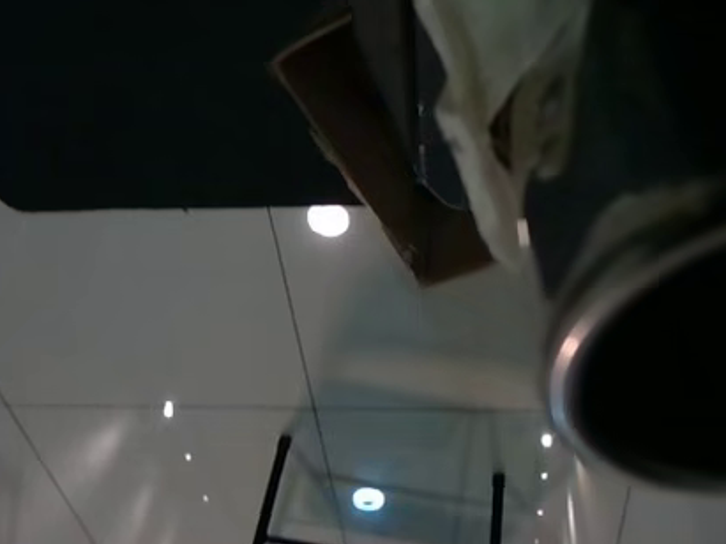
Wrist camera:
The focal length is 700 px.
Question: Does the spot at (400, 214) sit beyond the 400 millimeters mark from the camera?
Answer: Yes.

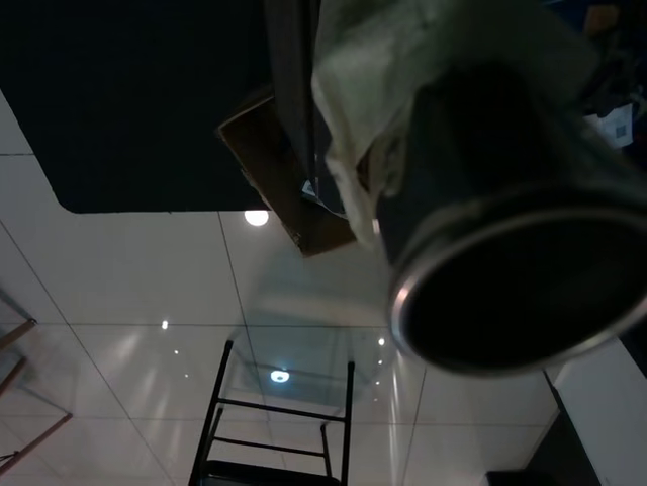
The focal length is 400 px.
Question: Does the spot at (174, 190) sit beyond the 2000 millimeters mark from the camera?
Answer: No.

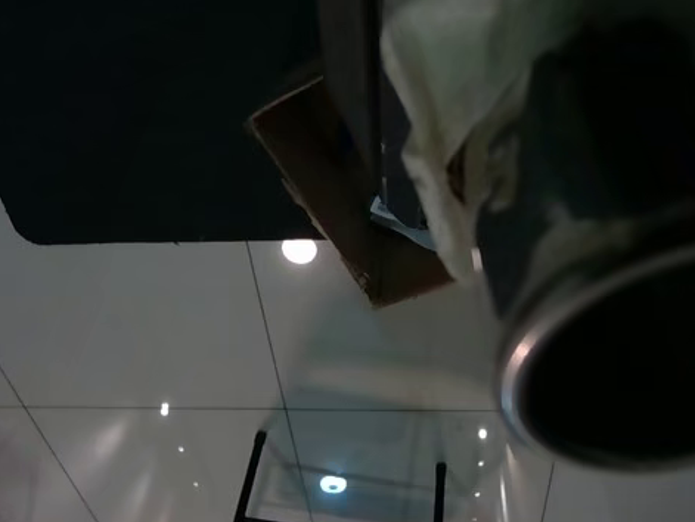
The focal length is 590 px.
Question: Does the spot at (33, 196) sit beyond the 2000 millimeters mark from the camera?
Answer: No.

